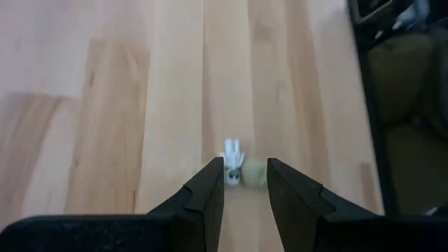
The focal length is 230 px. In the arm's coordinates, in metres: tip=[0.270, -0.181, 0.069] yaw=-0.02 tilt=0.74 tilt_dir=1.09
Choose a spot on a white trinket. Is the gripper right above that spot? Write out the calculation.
White trinket: at (232, 170)
Spot straight below the gripper: (204, 178)
Offset right in the image: about 0.019 m
Offset up in the image: about 0.005 m
Image right, in the arm's axes = (cos(yaw), sin(yaw)) = (cos(-0.02), sin(-0.02)) = (1.000, -0.020)
Image up, in the arm's axes = (-sin(yaw), cos(yaw)) = (0.020, 1.000)
Move = offset right * image right + offset up * image up = 0.019 * (1.000, -0.020) + 0.005 * (0.020, 1.000) = (0.019, 0.005) m
Target = tip + move = (0.270, -0.181) + (0.019, 0.005) = (0.289, -0.176) m
Distance to move = sqrt(0.019^2 + 0.005^2) = 0.01965 m
Lined up (within 0.02 m)? 0.01965 < 0.02, so yes
